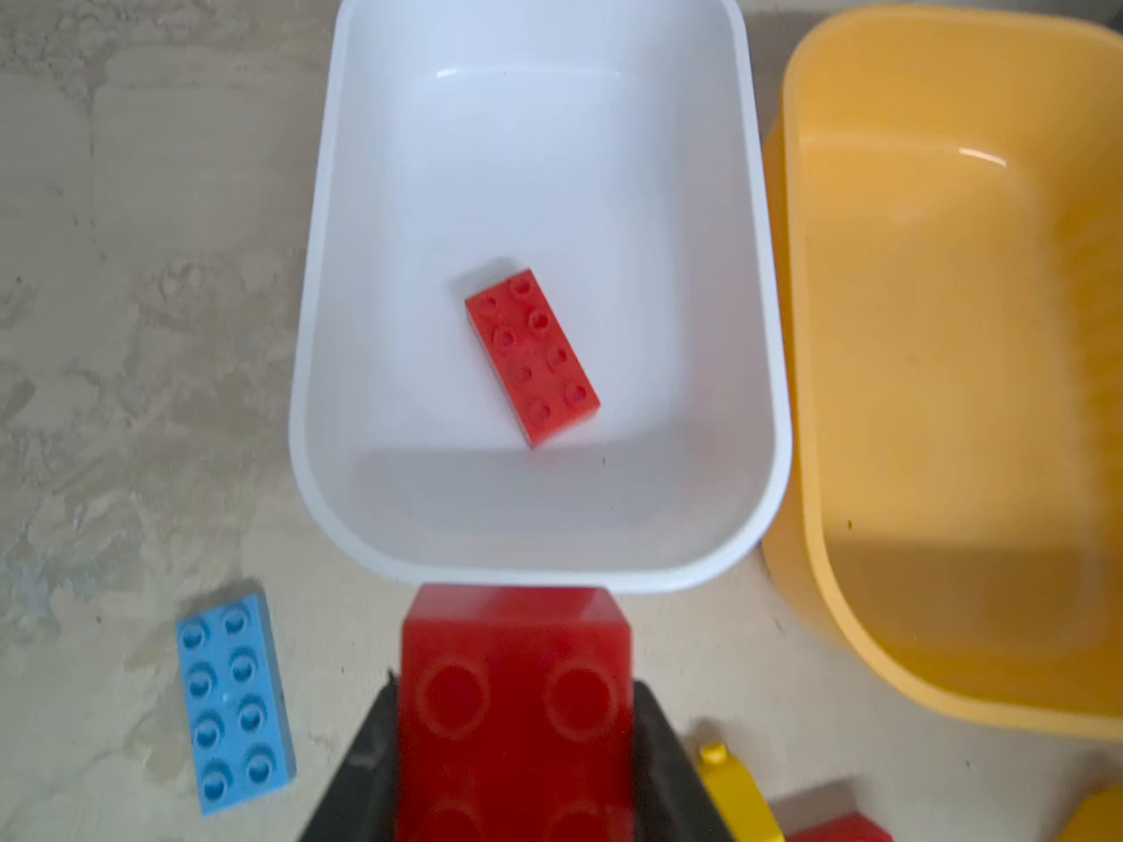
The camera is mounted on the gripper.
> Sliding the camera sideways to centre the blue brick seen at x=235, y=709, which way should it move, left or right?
left
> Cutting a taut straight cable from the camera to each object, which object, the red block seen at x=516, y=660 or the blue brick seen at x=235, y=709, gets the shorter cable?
the red block
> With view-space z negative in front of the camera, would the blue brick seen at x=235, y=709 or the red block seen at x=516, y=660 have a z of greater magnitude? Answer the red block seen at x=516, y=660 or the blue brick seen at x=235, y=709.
the blue brick
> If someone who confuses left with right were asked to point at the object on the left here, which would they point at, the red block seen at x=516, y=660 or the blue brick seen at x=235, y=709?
the red block
